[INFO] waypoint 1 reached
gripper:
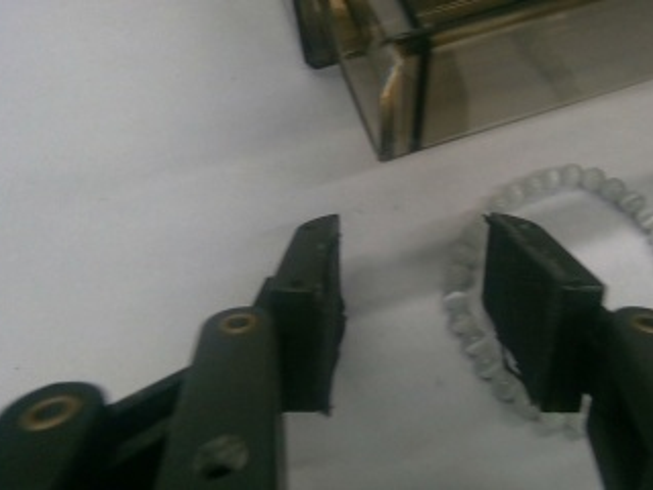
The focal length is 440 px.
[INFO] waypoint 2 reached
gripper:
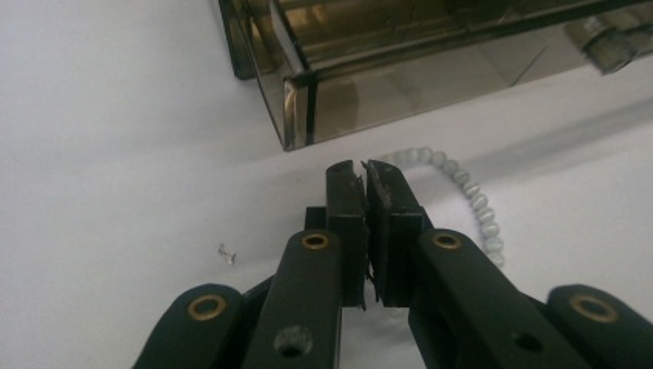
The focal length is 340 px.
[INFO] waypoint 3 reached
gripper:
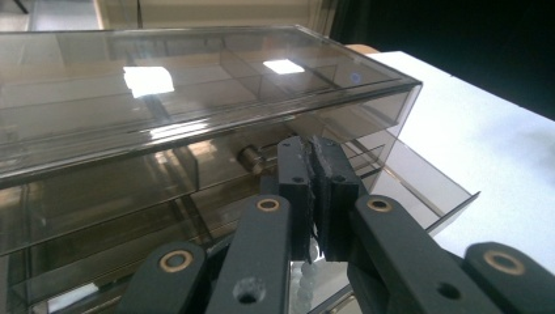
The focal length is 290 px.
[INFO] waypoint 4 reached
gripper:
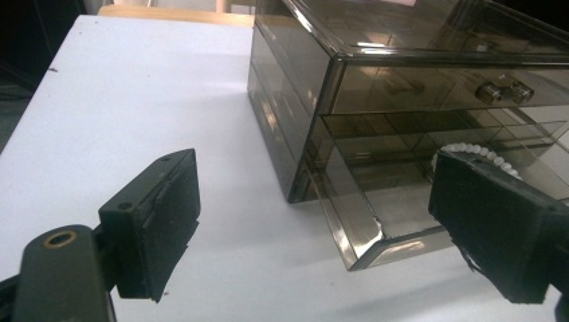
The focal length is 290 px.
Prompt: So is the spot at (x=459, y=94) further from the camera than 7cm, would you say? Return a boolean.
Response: True

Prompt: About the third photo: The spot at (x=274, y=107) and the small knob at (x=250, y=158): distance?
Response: 3cm.

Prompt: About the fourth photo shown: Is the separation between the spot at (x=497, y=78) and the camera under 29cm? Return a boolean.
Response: True

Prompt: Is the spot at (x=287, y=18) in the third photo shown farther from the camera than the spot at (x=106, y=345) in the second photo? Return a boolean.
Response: True

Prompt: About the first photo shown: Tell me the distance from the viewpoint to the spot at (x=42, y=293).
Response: 12cm.

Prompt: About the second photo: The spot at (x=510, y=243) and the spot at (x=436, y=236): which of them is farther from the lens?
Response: The spot at (x=510, y=243).

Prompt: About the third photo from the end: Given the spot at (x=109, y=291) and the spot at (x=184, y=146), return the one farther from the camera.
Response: The spot at (x=184, y=146).

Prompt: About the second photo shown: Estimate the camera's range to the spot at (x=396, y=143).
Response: 14cm.

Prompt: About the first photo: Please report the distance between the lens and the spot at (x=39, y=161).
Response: 14cm.

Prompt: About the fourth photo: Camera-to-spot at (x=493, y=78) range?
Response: 16cm.

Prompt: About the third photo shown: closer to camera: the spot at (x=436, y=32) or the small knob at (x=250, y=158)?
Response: The small knob at (x=250, y=158).

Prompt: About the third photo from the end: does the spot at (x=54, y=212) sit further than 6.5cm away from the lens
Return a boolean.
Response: True

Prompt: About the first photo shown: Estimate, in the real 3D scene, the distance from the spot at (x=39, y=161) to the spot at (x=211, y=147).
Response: 5cm.

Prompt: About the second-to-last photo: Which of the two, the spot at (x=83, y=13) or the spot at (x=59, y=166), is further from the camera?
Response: The spot at (x=83, y=13).

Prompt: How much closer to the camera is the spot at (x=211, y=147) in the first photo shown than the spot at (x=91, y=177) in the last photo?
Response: 5cm.

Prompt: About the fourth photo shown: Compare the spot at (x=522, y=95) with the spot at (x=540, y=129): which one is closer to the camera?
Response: The spot at (x=522, y=95).

